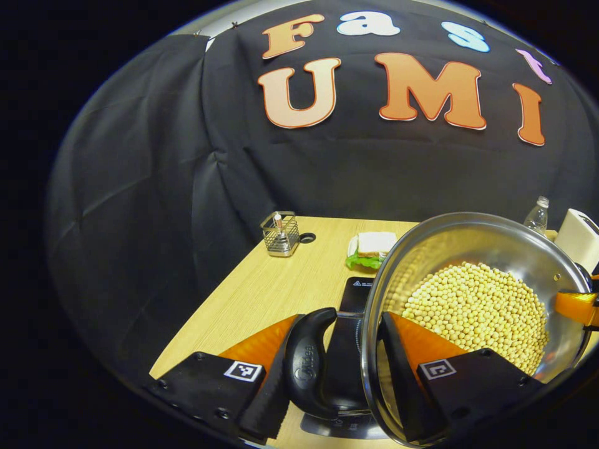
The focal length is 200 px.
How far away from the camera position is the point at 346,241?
1.729 ft

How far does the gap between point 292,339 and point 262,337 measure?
2.0 centimetres

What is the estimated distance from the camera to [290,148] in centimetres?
63.5

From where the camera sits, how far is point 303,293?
14.79 inches

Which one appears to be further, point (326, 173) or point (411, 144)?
point (326, 173)

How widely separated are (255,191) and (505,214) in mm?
944

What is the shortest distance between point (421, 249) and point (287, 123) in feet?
2.00

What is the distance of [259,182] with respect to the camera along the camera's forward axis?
763mm

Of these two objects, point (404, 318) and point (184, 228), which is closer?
point (404, 318)

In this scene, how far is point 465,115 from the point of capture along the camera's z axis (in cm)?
31.9

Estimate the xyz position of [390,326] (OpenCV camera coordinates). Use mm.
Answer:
(55, 76, 101)

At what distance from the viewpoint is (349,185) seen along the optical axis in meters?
0.64

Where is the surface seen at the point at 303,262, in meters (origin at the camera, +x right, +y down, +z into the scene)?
(0.008, 0.104, 0.470)

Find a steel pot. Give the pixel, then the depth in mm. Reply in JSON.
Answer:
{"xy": [468, 232], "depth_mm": 161}

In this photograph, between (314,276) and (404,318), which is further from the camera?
(314,276)

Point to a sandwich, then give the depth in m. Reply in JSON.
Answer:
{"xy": [372, 246], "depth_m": 0.432}

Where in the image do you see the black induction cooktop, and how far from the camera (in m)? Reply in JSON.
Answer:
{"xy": [355, 290], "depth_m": 0.311}

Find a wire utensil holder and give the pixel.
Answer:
[280,234]

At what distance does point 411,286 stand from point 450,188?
519 millimetres

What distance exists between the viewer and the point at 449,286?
16.0 cm

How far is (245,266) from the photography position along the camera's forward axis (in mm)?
476
